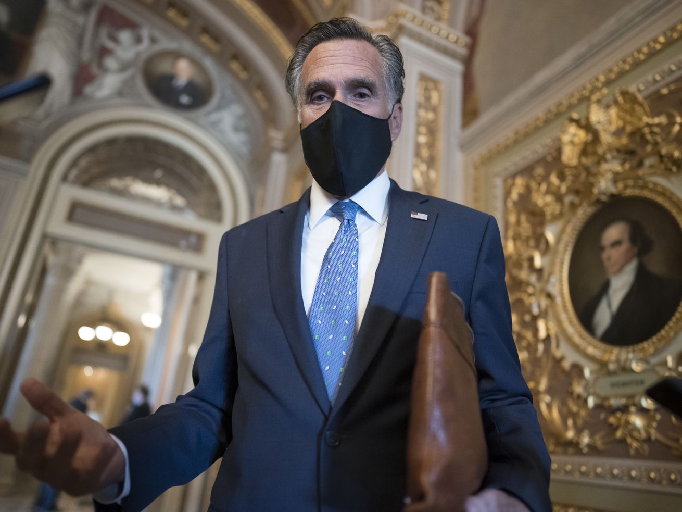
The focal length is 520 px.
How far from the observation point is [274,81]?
752 cm

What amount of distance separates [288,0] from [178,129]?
288cm

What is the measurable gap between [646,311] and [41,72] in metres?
7.89

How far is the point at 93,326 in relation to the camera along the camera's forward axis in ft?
57.6

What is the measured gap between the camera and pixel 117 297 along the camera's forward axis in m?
17.3

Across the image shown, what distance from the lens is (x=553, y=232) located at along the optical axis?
3393 mm

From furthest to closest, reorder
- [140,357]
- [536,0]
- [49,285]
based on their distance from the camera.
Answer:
1. [140,357]
2. [49,285]
3. [536,0]

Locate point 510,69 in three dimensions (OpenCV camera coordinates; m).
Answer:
(1.35, -1.49, 4.17)

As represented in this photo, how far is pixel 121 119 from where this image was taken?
8.05m

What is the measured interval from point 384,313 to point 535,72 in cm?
344

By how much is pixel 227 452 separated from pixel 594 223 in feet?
8.82

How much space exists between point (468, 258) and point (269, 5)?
6.72 metres

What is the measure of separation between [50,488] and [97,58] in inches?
240

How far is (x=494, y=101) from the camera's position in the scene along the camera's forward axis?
14.1ft

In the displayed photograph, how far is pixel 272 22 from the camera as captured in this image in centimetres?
700

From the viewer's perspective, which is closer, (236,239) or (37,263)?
(236,239)

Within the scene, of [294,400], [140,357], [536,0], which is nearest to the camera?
[294,400]

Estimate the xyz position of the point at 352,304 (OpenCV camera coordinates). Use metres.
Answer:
(0.02, 0.11, 1.16)

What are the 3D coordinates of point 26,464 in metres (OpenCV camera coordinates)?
(-0.42, 0.28, 0.70)

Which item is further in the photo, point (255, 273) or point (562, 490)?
point (562, 490)

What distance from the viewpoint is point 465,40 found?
4820 millimetres

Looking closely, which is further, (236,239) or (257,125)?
(257,125)

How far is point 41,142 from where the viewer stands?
750cm
